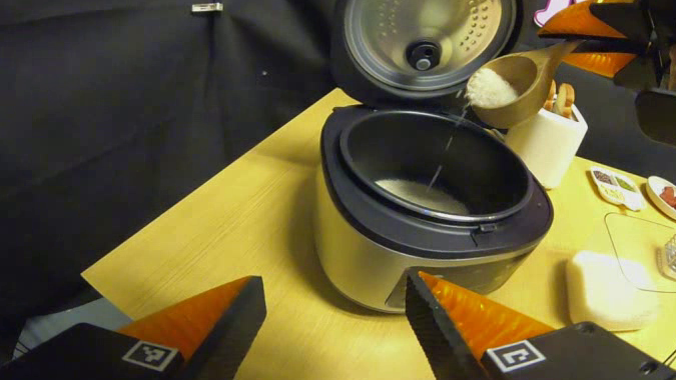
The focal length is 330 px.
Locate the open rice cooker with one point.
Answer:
(433, 209)

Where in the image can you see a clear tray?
[652,240]

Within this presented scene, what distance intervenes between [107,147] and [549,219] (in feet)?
2.915

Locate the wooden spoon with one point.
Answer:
(509, 86)

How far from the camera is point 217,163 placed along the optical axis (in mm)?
1057

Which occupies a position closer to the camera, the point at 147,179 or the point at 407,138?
the point at 407,138

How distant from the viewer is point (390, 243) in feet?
0.744

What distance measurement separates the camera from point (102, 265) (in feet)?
1.008

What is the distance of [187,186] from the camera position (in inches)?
38.93

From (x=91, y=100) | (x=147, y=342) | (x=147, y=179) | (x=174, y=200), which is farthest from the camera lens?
(x=174, y=200)

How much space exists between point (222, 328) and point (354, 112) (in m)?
0.327

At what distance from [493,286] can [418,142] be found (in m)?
0.223

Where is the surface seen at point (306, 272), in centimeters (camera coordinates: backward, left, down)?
(-36.8, 3.6, 11.2)

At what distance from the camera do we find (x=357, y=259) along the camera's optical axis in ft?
0.836

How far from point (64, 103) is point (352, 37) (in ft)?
2.125

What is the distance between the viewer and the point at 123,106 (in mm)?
647

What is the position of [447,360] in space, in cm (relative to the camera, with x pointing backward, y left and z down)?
(-8.9, -3.6, 6.7)

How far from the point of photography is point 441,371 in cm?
9.3

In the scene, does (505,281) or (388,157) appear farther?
(388,157)

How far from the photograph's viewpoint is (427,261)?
0.224 meters
